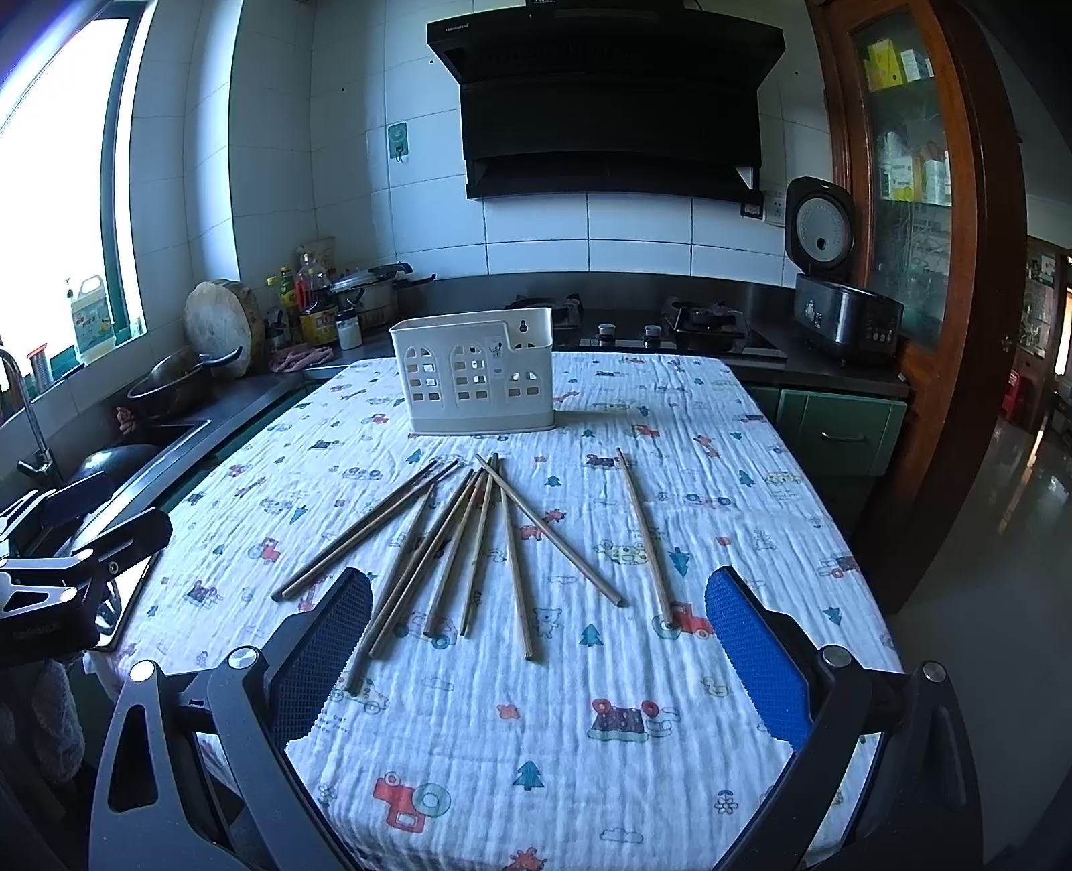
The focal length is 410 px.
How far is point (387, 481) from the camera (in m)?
0.445
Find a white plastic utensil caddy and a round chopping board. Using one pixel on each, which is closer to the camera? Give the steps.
White plastic utensil caddy: pixel (474, 373), depth ≈ 48.4 cm
Round chopping board: pixel (221, 319), depth ≈ 83.7 cm
Comparison: 48.4 < 83.7
Answer: white plastic utensil caddy
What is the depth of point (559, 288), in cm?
124.5
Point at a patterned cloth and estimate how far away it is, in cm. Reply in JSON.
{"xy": [627, 748], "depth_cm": 18.9}
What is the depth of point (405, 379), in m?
0.500
